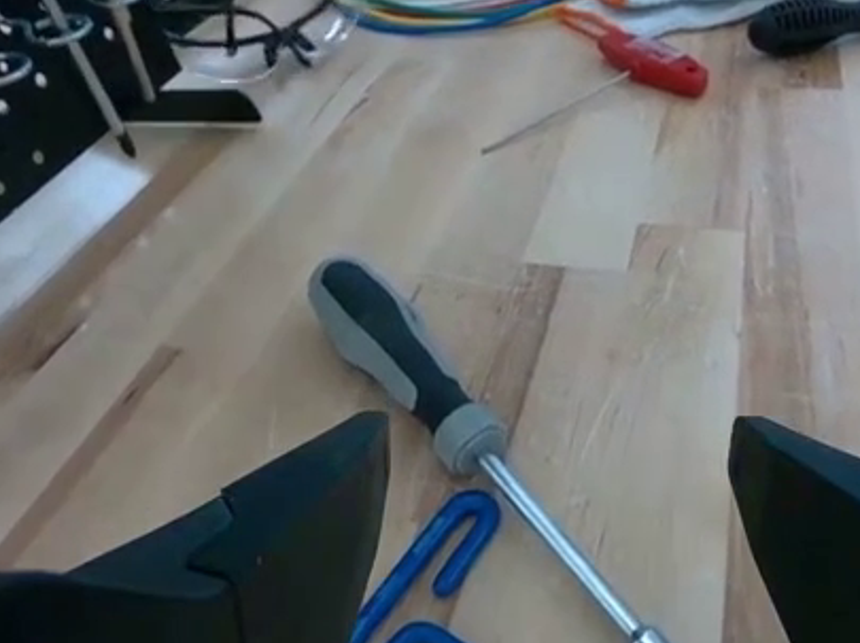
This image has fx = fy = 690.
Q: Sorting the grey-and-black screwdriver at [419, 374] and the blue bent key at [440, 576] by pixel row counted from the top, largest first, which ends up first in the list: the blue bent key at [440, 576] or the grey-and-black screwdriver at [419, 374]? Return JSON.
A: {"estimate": "the blue bent key"}
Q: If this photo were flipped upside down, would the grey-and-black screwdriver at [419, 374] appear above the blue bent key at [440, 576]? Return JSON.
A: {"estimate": "no"}
